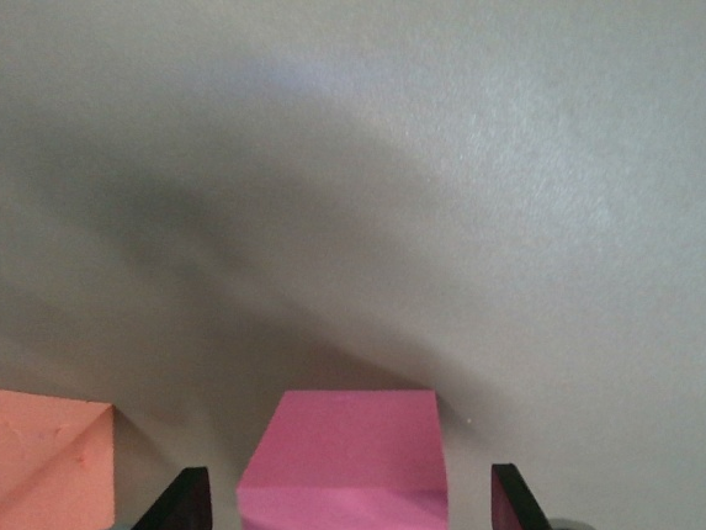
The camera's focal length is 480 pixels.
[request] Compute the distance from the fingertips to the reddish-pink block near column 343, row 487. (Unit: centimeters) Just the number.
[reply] 3.9
